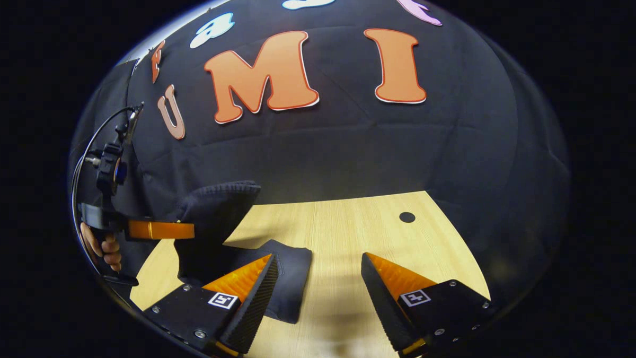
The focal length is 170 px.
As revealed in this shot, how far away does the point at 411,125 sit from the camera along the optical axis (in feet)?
1.462

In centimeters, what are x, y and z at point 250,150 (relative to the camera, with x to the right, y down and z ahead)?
(-23.0, -11.3, 54.4)

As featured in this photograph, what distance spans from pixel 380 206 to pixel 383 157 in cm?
19.2

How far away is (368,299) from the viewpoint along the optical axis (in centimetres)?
26.3

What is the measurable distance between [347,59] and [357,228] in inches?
21.82

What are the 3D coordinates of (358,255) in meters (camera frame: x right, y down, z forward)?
(0.106, 0.222, 0.391)

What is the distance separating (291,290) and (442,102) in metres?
0.704

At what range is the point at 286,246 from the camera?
1.243 feet

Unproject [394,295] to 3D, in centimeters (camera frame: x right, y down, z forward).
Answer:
(4.7, 7.9, 7.2)

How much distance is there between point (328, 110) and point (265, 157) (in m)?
0.271

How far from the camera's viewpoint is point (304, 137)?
19.79 inches

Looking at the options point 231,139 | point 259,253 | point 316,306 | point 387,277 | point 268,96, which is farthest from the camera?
point 231,139

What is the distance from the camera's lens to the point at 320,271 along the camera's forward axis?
35.5cm

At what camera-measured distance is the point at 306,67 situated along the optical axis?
1.209ft

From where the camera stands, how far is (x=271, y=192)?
2.103 ft

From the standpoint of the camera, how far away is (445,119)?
1.343 feet

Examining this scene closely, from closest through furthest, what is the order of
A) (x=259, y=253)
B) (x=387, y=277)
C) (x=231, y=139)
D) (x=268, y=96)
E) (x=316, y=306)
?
(x=387, y=277) < (x=316, y=306) < (x=259, y=253) < (x=268, y=96) < (x=231, y=139)

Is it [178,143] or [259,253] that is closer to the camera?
[259,253]

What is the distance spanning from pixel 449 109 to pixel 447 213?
453 millimetres

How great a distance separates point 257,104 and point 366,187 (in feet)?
1.587

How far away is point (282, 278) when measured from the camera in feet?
0.992

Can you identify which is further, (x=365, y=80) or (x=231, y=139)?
(x=231, y=139)

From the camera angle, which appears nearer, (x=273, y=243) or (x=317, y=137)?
(x=273, y=243)
